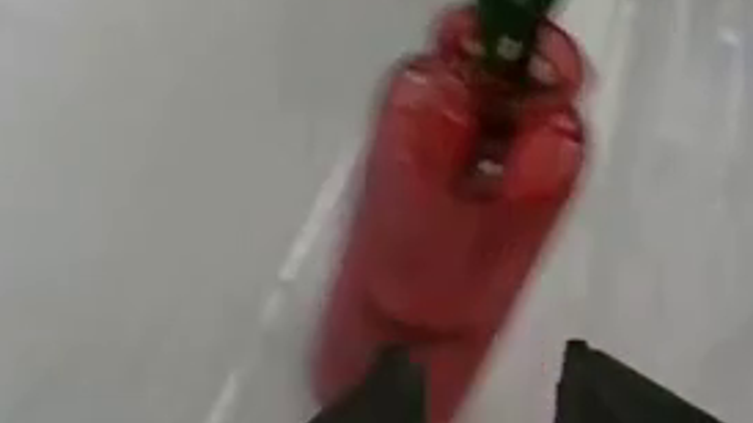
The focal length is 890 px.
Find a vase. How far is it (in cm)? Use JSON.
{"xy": [474, 160], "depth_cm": 18.9}
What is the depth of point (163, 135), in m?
0.33
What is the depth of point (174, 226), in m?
0.30
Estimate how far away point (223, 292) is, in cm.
29.2
